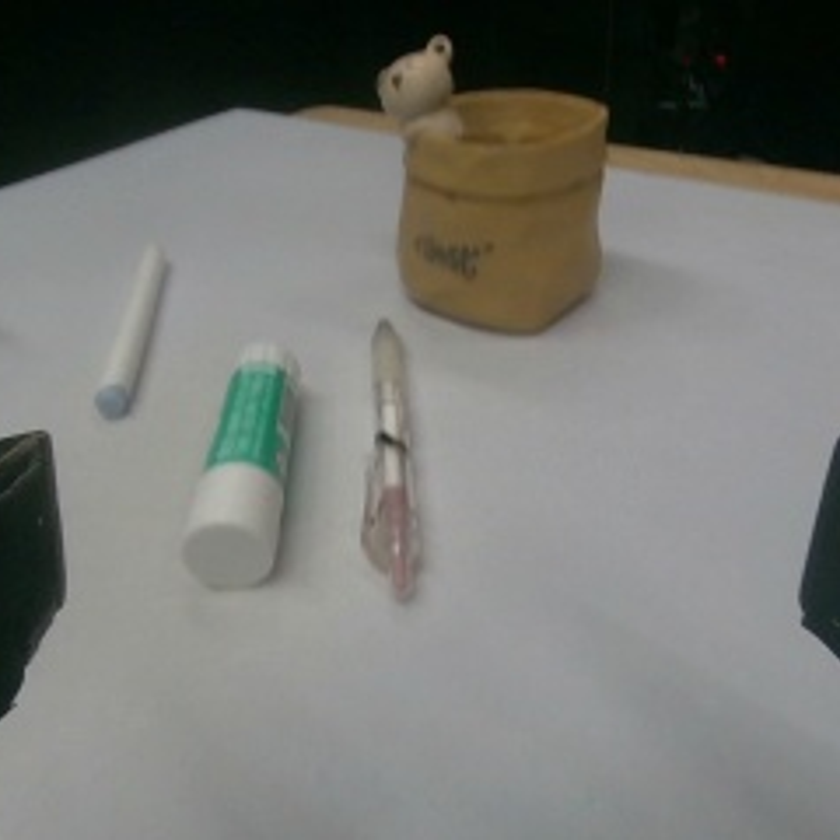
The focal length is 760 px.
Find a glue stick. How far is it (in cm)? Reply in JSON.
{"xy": [246, 460], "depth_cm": 22.0}
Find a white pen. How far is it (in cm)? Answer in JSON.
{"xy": [131, 327], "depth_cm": 33.1}
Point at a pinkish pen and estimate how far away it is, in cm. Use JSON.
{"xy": [393, 463], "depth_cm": 24.5}
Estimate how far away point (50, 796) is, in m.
0.168
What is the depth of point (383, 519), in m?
0.226
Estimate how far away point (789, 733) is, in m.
0.160
